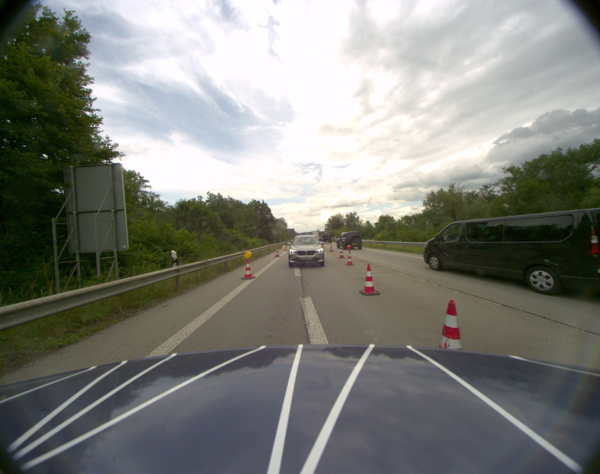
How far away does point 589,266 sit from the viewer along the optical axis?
13.1 ft

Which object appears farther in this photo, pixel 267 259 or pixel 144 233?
pixel 267 259

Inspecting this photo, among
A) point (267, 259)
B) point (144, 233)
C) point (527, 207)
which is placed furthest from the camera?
point (527, 207)

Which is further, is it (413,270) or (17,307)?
(413,270)

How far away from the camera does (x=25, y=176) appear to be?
5.16 m

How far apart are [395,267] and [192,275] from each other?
906 centimetres

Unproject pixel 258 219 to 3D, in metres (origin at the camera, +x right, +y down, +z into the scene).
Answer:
(-8.23, -3.70, 40.31)

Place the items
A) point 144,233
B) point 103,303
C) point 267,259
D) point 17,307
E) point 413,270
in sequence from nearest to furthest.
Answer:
point 103,303
point 17,307
point 413,270
point 144,233
point 267,259

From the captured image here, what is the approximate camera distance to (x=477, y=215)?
109 feet

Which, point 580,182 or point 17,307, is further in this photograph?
point 580,182

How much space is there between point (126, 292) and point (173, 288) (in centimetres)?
189

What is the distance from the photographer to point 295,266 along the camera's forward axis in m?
11.8

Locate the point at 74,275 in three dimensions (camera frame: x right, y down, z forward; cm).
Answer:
(-616, 97, 572)

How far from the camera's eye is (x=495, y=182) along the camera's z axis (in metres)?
56.3

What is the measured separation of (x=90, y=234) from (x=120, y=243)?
673 mm

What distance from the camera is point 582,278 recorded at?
428 centimetres

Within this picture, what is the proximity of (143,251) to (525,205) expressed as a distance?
59835 millimetres

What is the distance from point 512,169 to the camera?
57130 millimetres

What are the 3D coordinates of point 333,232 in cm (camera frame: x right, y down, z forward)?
(1129, -236, 7261)

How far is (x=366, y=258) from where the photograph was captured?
14336mm

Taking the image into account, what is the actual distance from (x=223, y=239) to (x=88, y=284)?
468 inches

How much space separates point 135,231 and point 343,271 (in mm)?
8654

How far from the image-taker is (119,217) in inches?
225
